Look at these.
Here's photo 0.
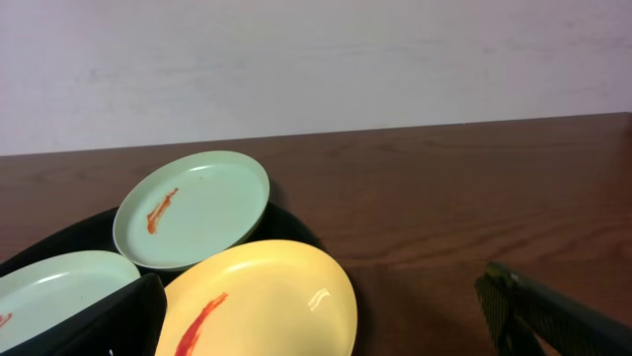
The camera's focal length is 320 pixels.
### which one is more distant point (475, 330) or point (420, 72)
point (420, 72)

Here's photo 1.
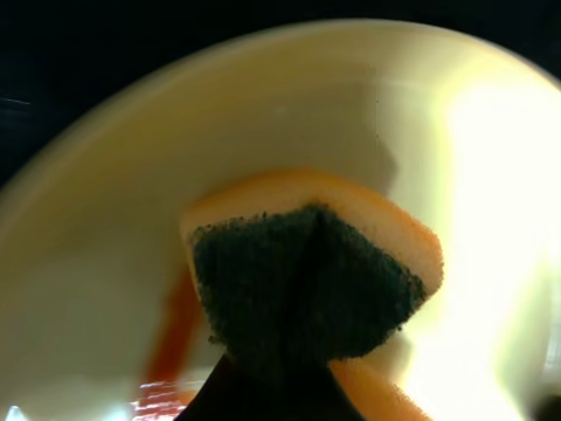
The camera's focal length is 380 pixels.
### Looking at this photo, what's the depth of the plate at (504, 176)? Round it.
11cm

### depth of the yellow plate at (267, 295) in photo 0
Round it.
28cm

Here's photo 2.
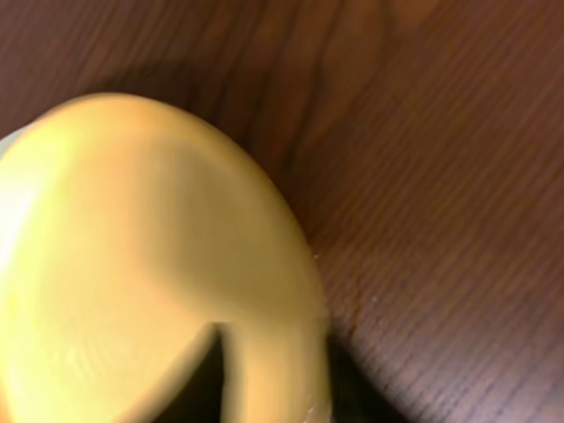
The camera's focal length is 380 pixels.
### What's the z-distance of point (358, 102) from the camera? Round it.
17cm

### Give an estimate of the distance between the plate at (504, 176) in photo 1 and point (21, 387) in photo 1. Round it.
13cm

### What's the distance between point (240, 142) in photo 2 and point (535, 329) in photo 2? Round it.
15cm

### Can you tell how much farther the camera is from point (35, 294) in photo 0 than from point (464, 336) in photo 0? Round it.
6cm

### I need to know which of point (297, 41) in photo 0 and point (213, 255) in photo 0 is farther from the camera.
point (297, 41) in photo 0

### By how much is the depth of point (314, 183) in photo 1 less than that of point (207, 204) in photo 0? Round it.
30cm

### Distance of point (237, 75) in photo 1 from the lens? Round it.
8cm

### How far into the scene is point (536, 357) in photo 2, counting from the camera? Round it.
15cm

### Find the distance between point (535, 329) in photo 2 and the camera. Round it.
16cm

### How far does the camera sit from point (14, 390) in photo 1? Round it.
8cm

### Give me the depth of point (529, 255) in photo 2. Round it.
16cm

